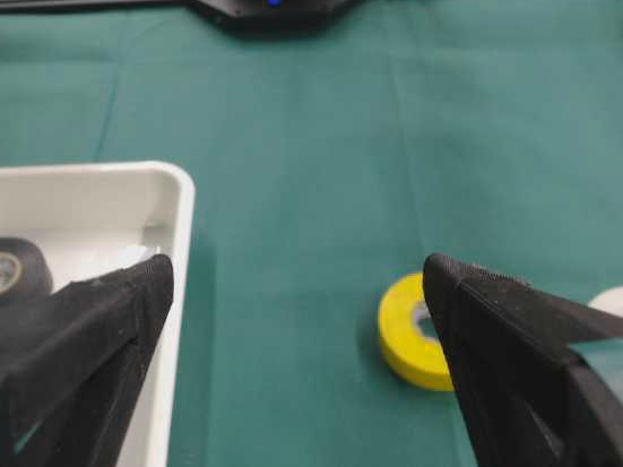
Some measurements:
| nearer to lens (pixel (545, 174) / pixel (595, 287)) | Pixel (595, 287) |
